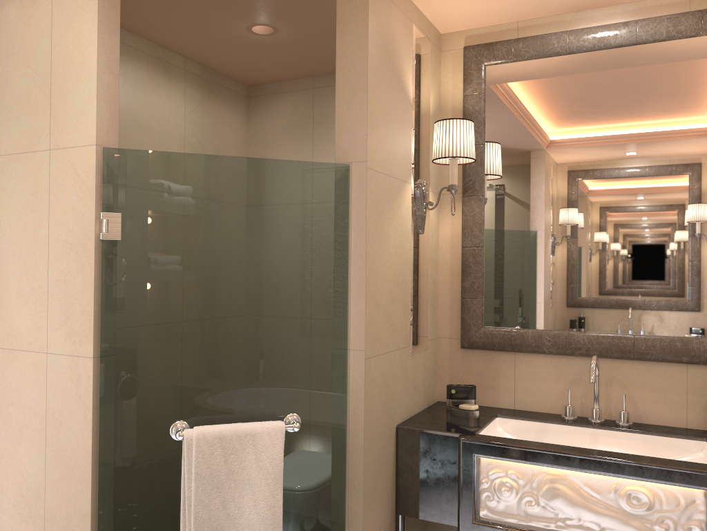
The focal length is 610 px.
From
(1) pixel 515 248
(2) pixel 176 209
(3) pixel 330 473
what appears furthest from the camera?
(2) pixel 176 209

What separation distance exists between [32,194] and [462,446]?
165 centimetres

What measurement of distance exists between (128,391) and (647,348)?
150 inches

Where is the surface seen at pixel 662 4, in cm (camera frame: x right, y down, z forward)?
(119, -100, 236)

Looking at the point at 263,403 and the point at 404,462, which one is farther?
the point at 263,403

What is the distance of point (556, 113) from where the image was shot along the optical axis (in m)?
2.51

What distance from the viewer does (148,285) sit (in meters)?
5.01

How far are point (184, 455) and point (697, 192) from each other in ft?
6.64

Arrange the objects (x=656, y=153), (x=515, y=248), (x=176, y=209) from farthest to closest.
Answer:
(x=176, y=209)
(x=515, y=248)
(x=656, y=153)

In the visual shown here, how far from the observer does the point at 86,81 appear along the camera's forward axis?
1.84 m

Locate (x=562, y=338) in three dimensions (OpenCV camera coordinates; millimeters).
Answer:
(842, 294, 2469)

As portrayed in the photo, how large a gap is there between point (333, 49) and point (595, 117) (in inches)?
49.9

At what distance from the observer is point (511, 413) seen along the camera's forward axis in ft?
8.23

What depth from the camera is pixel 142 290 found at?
4.99m

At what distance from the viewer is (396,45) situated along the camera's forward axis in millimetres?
2279

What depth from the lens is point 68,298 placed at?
1867mm

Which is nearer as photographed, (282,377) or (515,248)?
(515,248)

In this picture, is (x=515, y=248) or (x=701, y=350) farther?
(x=515, y=248)

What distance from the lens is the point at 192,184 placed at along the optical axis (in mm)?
5284

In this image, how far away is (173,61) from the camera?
301 cm

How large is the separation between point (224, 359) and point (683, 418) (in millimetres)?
3535

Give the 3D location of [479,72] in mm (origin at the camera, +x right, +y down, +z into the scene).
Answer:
(542, -827, 2633)

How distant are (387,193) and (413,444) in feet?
3.04
